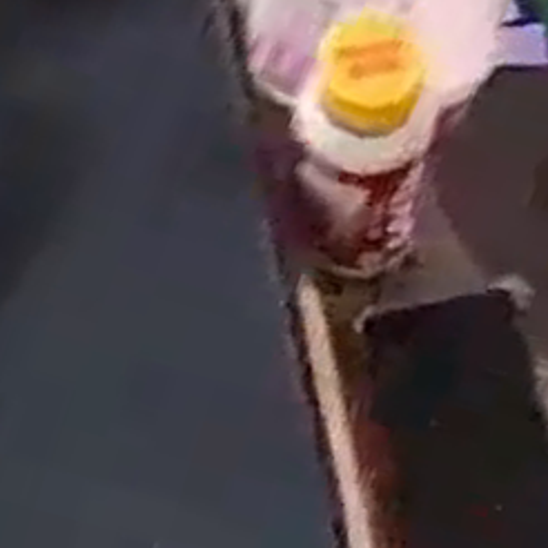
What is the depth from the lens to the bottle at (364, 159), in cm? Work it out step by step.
Edge pixels: (391, 11), (331, 270)
Real size across the line of sight ≈ 11.3 cm
Size in the image = √((391 − 331)² + (270 − 11)²) = 266 px
Focal length ≈ 1680 px
Depth = focal length × real size / size in the image = 1680 × 11.3 / 266 = 71.4 cm
